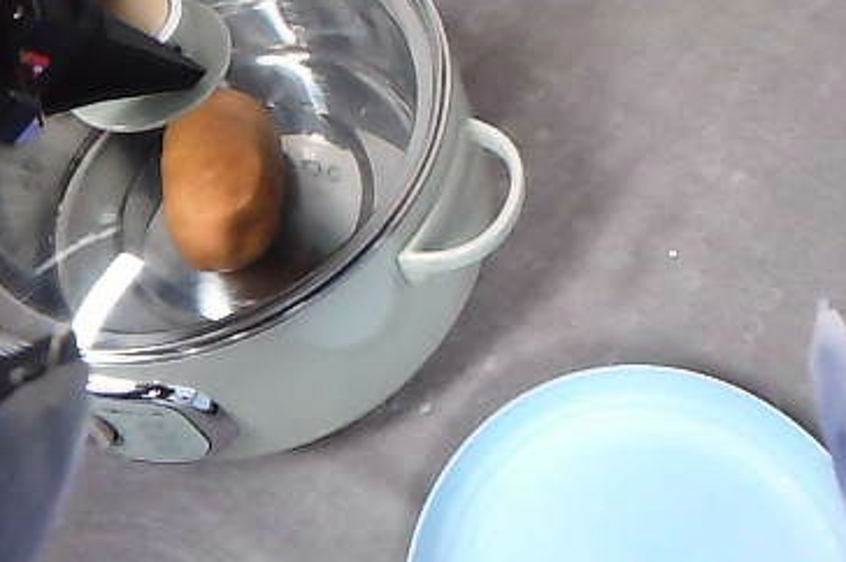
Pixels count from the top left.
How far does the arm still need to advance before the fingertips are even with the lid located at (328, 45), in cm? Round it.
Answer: Close to 41 cm.
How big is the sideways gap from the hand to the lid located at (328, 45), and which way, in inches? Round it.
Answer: 3 in left, roughly.
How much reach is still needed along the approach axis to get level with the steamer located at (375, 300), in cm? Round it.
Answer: I'd say 27 cm.
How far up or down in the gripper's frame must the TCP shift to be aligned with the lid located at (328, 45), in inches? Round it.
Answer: The TCP, moving up or down in the tool frame to center on the lid located at (328, 45), needs to go 3 in down.
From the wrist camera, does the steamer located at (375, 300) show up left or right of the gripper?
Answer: Left for the steamer located at (375, 300).
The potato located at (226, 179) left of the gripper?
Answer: yes
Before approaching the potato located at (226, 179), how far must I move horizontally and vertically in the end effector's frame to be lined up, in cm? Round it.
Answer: The gripper should go 10 cm left and 11 cm down.
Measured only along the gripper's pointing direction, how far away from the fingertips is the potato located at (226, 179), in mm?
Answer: 327 mm in the pointing direction.
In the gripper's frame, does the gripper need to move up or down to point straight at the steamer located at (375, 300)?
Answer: Move down.
